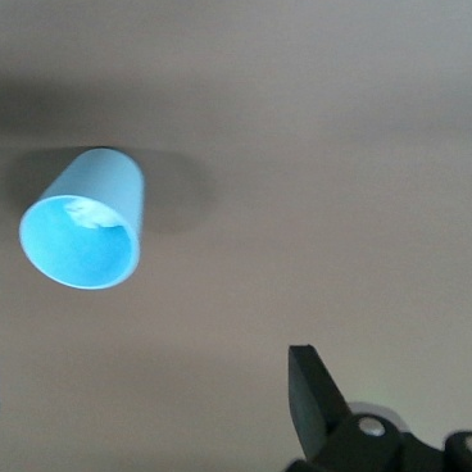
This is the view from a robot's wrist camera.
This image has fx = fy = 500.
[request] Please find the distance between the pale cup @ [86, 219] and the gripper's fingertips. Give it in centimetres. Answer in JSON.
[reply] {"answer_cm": 21.0}
